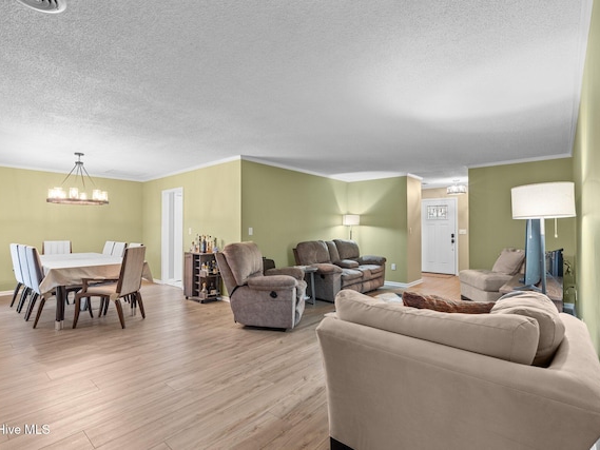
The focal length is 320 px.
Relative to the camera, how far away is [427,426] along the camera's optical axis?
1.37 m

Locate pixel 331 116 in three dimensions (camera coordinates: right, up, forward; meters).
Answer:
(0.34, 1.17, 3.49)

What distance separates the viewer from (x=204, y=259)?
18.1 ft

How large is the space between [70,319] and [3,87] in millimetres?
2999

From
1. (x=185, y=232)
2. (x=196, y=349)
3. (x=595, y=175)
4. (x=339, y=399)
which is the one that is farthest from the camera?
(x=185, y=232)

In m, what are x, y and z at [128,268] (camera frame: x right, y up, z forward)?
(-2.20, -0.55, 4.04)

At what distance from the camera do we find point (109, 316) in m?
4.52

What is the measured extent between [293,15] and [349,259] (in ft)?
18.4

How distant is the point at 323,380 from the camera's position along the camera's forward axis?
105 inches

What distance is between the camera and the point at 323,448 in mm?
1833

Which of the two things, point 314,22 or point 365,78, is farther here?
point 365,78

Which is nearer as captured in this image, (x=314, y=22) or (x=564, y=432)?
(x=564, y=432)

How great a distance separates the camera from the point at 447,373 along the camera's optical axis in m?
1.30

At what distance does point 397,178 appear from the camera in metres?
7.34

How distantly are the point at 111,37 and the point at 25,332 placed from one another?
3.63m

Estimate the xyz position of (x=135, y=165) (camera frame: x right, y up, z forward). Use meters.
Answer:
(-3.16, 1.13, 6.09)

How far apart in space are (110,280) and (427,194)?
26.7 feet

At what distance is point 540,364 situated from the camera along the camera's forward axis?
1361 mm

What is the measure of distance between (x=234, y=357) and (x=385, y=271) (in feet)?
16.5

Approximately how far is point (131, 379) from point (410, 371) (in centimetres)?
233

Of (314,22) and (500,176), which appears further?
(500,176)

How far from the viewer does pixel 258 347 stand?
3.40m

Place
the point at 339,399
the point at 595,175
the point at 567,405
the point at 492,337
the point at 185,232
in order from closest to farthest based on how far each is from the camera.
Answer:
1. the point at 567,405
2. the point at 492,337
3. the point at 339,399
4. the point at 595,175
5. the point at 185,232
